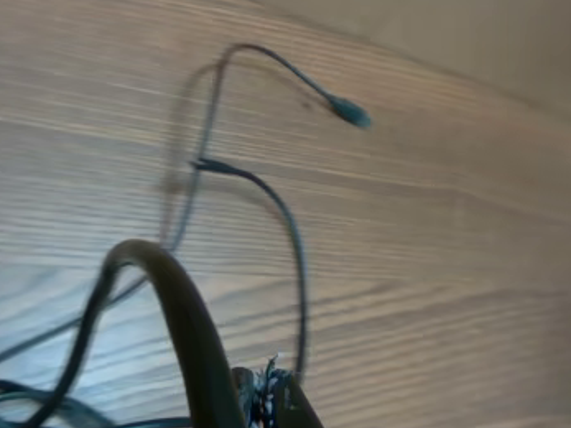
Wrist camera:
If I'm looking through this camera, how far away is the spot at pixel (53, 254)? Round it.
approx. 0.31 metres
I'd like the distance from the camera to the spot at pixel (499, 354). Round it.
approx. 0.50 metres
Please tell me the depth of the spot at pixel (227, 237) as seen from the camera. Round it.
approx. 0.38 metres
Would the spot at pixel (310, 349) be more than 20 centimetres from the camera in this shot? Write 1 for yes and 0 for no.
1
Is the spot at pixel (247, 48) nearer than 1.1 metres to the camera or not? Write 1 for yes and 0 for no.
1
